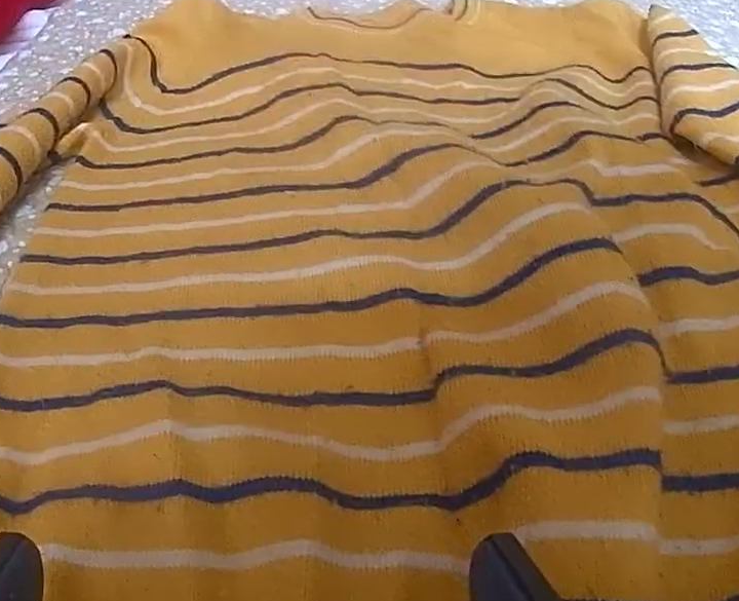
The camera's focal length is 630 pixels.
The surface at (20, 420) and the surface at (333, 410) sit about 3.9 inches from each other.
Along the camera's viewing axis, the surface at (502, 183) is 9.4 inches out.
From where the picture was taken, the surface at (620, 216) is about 9.1 inches away.
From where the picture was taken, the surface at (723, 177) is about 11.1 inches away.
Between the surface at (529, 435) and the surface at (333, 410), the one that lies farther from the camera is the surface at (333, 410).
